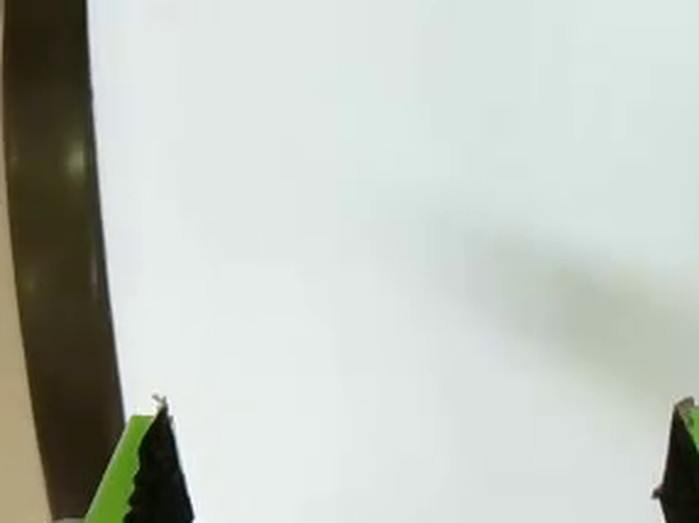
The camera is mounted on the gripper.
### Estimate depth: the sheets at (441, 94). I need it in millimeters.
Estimated at 225mm.

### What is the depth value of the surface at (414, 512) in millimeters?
Roughly 276mm.

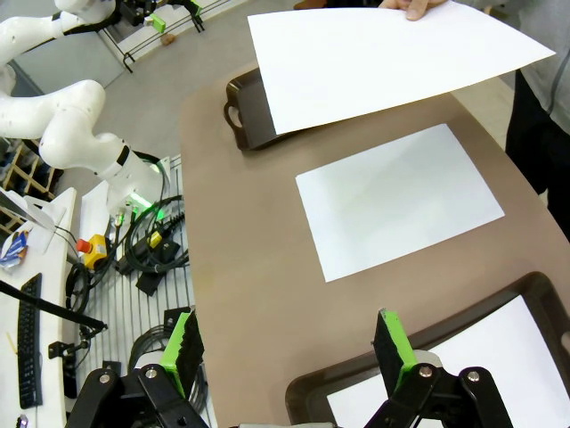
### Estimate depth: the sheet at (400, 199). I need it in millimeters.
Estimated at 489mm.

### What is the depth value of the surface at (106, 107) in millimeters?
Roughly 3286mm.

